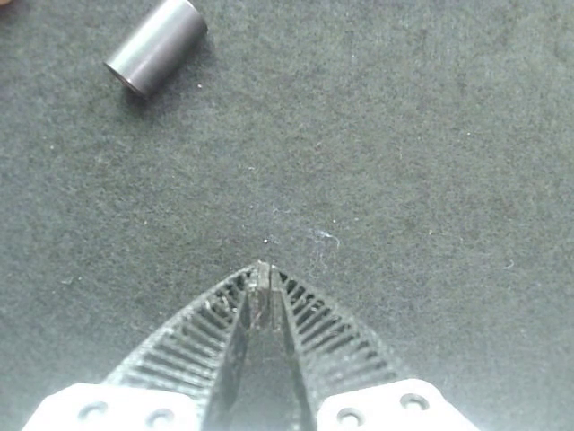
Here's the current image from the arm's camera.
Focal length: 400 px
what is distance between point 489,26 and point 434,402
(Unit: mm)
Close to 135 millimeters.
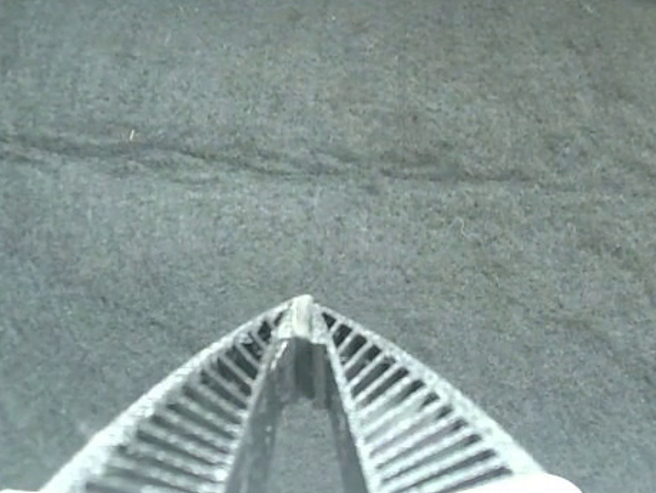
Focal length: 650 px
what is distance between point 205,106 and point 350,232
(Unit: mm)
Close to 83 millimeters.
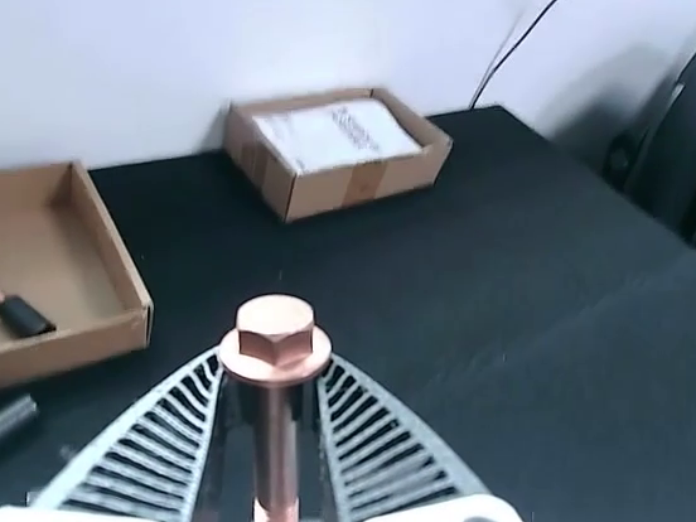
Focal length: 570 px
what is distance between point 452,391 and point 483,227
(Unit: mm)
Close to 263 millimeters.
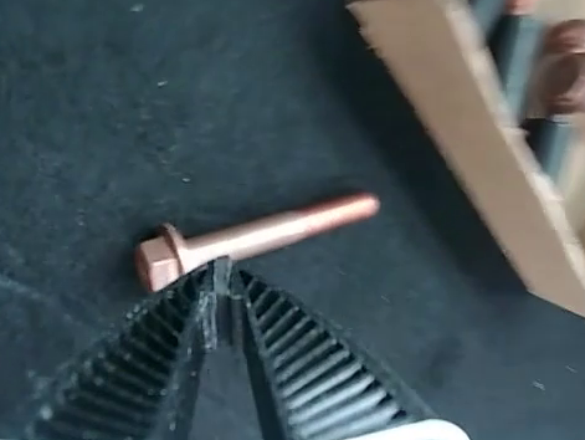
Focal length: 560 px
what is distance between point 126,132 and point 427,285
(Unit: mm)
Close to 117 millimeters.
